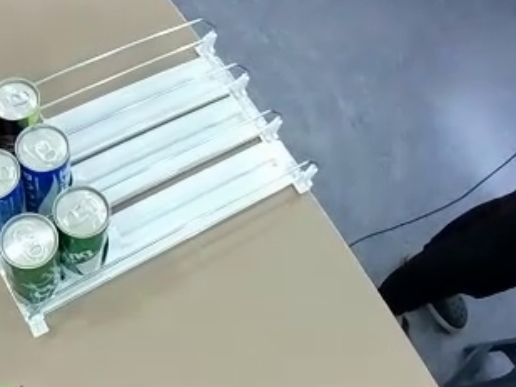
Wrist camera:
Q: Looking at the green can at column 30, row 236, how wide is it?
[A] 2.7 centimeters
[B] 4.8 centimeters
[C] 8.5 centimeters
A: B
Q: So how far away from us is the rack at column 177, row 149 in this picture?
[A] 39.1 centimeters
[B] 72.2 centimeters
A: B
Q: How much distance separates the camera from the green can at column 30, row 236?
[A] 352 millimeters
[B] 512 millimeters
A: B
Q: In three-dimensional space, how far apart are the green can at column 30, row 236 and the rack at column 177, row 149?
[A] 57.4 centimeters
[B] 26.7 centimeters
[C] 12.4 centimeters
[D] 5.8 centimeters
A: B
